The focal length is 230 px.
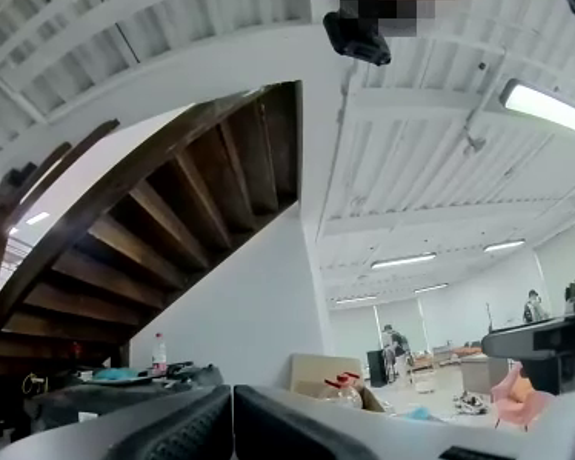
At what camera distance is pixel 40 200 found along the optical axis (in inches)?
34.57

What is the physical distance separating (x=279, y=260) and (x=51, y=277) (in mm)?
1740

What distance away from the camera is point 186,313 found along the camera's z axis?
1818mm

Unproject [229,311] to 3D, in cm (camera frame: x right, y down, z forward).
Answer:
(-48.1, 69.6, 186.0)

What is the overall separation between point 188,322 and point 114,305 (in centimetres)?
65.4

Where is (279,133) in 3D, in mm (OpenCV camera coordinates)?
(-42, -669, 1604)

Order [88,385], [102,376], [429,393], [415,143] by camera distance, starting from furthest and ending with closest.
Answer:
[429,393], [415,143], [102,376], [88,385]

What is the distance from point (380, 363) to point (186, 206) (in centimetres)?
593.9

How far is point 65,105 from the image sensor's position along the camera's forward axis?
2.709ft

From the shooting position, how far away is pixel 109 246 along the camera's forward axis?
3.247 feet

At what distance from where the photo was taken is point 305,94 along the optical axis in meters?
1.204

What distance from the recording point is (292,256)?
2.136 metres

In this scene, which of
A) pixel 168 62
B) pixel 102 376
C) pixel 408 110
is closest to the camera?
pixel 102 376

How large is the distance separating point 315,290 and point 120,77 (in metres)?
2.001

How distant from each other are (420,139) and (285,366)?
7.377 feet

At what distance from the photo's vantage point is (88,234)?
0.844 meters

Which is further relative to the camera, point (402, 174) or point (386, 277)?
point (386, 277)

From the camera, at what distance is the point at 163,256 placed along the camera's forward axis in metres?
1.543

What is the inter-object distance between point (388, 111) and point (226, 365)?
7.149 feet

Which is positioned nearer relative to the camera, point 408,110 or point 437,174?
point 408,110

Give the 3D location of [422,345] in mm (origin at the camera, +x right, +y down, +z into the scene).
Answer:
(3372, 2598, 5028)

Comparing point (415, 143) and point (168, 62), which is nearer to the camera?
point (168, 62)

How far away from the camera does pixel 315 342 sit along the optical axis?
182.3 cm
